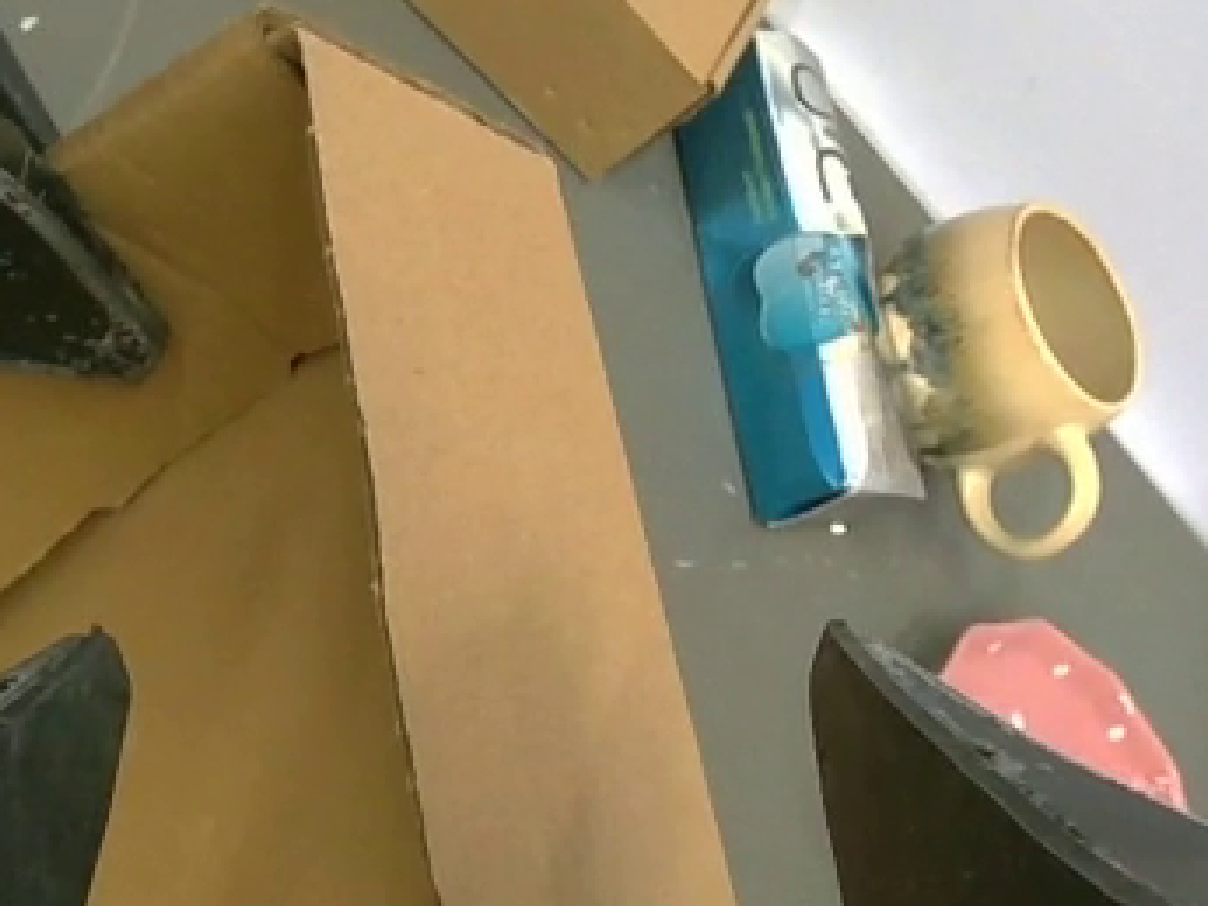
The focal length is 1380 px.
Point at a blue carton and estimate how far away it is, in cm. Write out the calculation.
Pixel: (775, 215)
Opposite edges: (707, 292), (871, 255)
Apparent span = sqrt((871 - 707)^2 + (292 - 255)^2) = 168 px
Physical span ≈ 6.2 cm
Depth = focal length * physical span / apparent span = 1380 * 6.2 / 168 = 50.9 cm
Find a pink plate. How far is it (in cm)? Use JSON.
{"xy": [1017, 669], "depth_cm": 54.3}
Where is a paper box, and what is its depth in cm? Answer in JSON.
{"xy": [327, 865], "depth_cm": 23.3}
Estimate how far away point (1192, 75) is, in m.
0.59
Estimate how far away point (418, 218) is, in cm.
18.5
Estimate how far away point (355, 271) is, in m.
0.17
